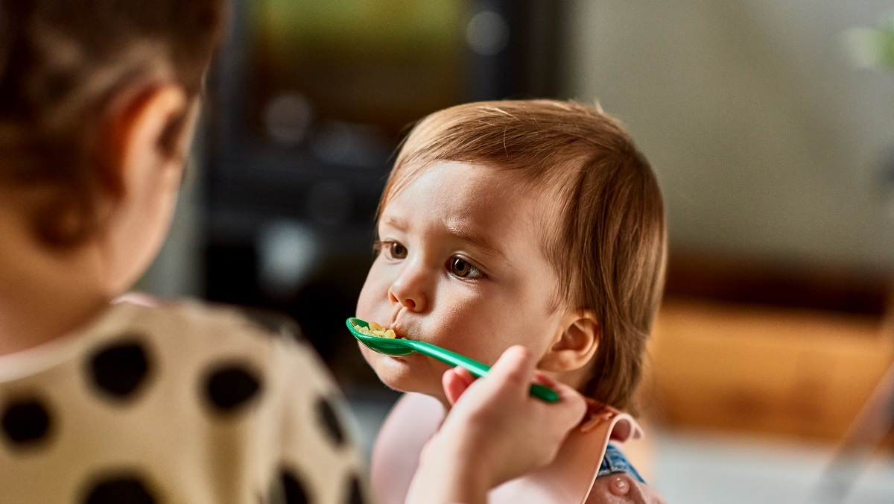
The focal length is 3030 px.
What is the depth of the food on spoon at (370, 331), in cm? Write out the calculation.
Edge pixels: (352, 326), (395, 333)
True span across the line of sight ≈ 2.4 cm
Span in pixels = √((395 − 352)² + (333 − 326)²) = 44 px
Depth = focal length × true span ÷ span in pixels = 3030 × 2.4 ÷ 44 = 165.3 cm
